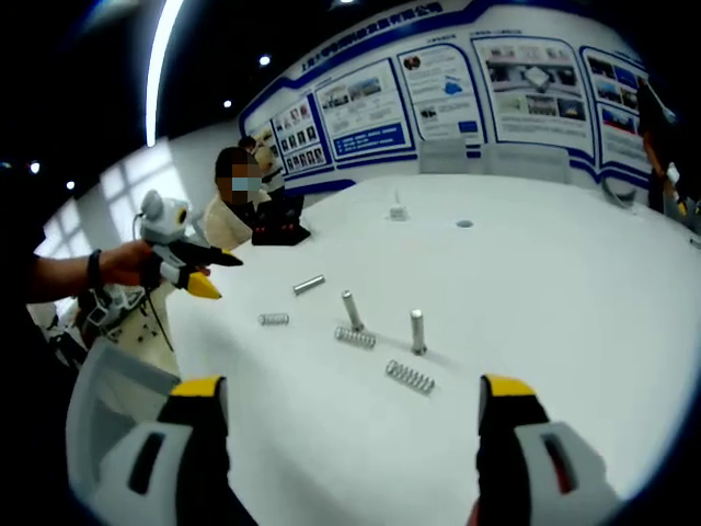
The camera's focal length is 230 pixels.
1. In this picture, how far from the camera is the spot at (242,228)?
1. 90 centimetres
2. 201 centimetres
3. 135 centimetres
1
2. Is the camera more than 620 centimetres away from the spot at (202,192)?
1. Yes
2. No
2
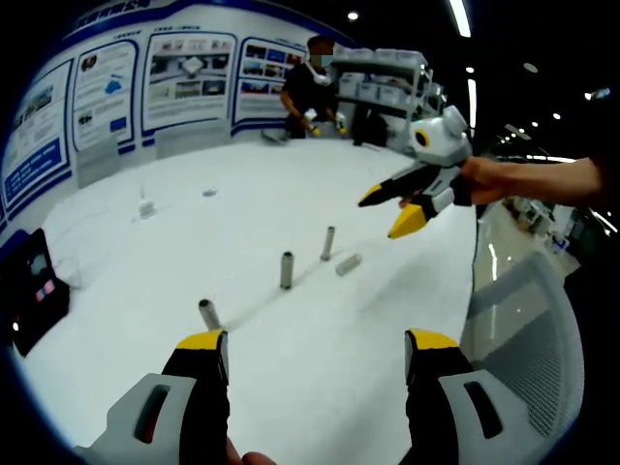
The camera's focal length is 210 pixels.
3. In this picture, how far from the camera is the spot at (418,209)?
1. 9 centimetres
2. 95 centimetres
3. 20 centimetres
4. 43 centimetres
3
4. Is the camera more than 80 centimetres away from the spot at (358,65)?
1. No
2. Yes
2
